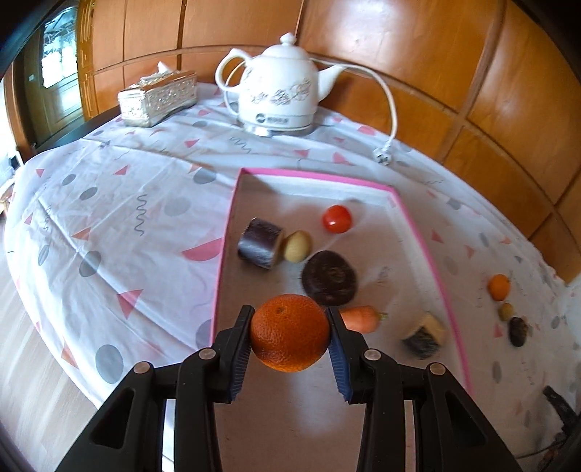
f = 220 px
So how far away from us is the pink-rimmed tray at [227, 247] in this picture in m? 0.166 m.
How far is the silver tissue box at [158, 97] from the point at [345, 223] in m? 0.446 m.
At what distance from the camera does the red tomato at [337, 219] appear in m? 0.203 m.
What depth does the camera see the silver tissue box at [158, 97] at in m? 0.315 m.
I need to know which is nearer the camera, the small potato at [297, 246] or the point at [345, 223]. The small potato at [297, 246].
